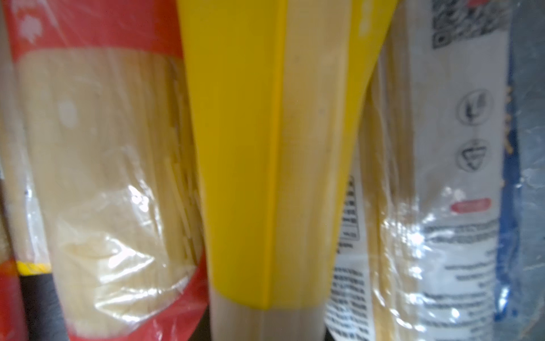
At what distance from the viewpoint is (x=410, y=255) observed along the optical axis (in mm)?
77

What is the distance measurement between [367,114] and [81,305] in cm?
13.8

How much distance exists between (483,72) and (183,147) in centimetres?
10.4

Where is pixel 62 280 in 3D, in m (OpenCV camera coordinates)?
(-0.082, 0.042, 0.079)

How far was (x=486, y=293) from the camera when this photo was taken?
77 mm

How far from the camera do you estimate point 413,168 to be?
7.1 centimetres

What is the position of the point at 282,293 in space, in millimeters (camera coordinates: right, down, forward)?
(7, 38, 63)

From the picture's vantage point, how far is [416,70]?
65 mm

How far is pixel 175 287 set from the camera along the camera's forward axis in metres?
0.085

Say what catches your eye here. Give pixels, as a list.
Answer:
- yellow packet [265,148]

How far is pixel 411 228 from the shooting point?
0.247 ft

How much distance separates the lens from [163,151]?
7.1 cm

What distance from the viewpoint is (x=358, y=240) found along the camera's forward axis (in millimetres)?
83

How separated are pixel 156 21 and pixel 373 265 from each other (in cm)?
12.0

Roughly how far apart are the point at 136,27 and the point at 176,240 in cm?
7.3
